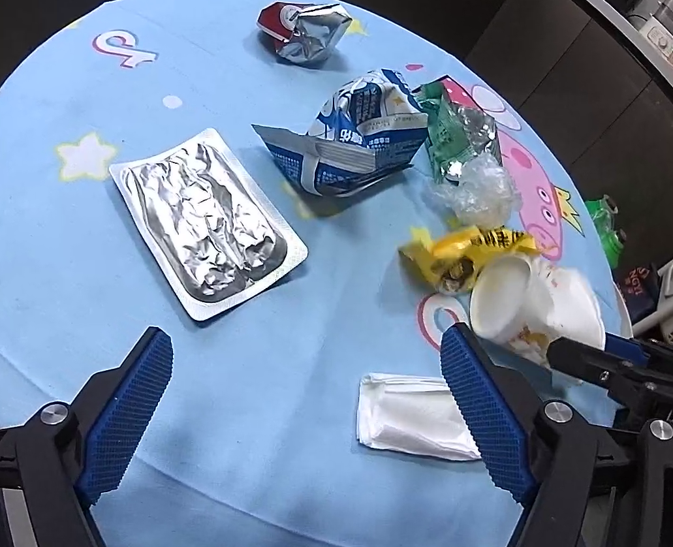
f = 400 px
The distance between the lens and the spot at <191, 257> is 7 in.
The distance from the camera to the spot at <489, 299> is 9 in.
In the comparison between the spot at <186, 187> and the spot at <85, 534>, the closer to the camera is the spot at <85, 534>.
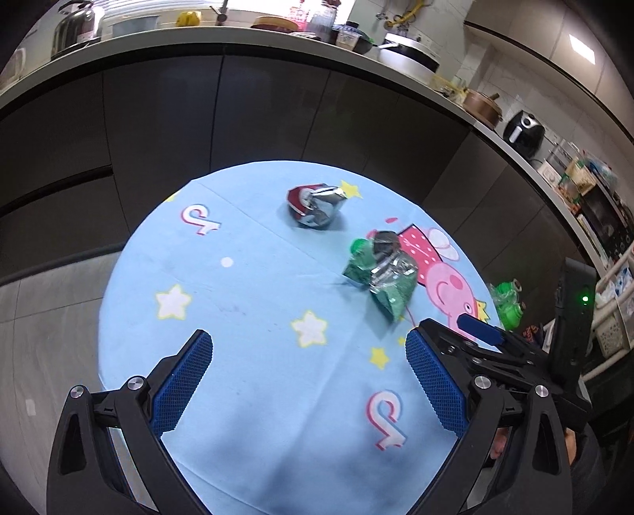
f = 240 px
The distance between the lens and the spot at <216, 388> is 7 in.
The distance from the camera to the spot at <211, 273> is 9 in.
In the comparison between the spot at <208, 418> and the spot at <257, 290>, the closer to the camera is the spot at <208, 418>.
